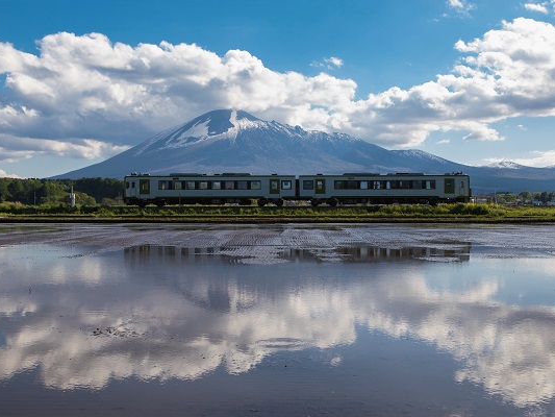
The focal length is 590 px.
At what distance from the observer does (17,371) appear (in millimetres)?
6336

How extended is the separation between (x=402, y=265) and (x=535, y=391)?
991cm

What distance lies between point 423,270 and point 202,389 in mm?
9697

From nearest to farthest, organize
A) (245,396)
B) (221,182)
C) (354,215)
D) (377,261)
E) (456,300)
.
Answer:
(245,396) → (456,300) → (377,261) → (354,215) → (221,182)

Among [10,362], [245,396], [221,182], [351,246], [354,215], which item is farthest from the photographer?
[221,182]

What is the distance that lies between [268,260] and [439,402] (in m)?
11.5

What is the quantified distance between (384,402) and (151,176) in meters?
53.0

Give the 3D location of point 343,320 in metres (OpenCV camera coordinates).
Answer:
(0.96, 1.64, 8.66)

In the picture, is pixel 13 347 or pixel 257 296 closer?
pixel 13 347

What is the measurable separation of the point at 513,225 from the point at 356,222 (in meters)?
10.3

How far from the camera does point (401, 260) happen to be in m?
16.8

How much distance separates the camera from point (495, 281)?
12.5 m

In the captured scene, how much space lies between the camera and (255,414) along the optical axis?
511 centimetres

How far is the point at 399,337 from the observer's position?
765 centimetres

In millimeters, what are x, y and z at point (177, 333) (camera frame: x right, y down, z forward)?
(-1334, 1662, 7945)

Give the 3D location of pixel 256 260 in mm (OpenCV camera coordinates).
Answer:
(-587, 1458, 16767)

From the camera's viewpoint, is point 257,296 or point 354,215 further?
point 354,215

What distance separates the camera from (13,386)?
5.88 meters

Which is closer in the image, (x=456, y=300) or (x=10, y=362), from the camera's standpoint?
(x=10, y=362)

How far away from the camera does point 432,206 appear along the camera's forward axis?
52334 millimetres

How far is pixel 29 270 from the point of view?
1454 centimetres

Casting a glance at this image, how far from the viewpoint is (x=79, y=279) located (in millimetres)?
12831

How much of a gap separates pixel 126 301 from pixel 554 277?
365 inches
